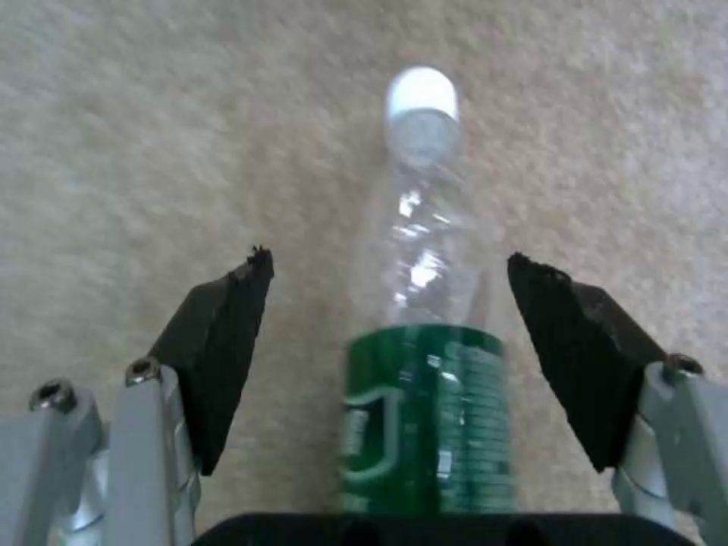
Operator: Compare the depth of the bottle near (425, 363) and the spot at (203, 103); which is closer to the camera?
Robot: The bottle near (425, 363).
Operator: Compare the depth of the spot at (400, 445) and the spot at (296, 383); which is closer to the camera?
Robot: The spot at (400, 445).
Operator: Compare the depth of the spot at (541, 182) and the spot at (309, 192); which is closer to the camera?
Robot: The spot at (309, 192).
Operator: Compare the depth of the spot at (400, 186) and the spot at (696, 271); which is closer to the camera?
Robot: The spot at (400, 186).
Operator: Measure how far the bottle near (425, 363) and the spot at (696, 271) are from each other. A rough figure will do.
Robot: Roughly 196 mm.
